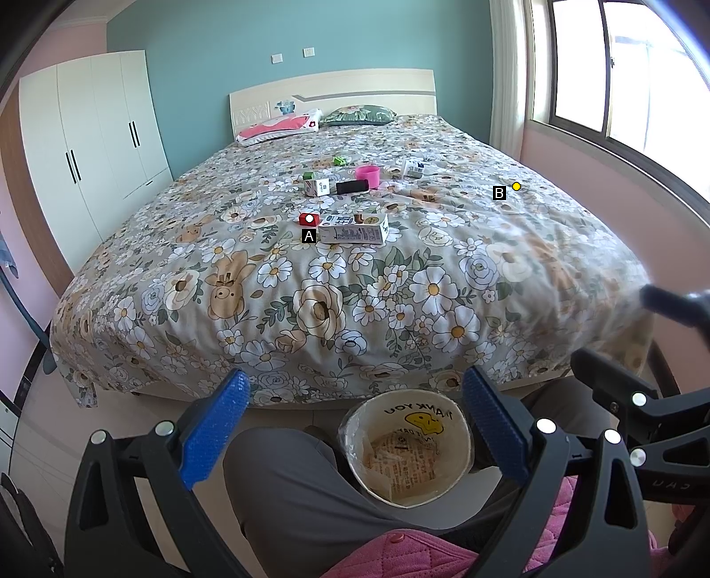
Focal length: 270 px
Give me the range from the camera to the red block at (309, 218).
0.553 m
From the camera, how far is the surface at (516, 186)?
0.684 m
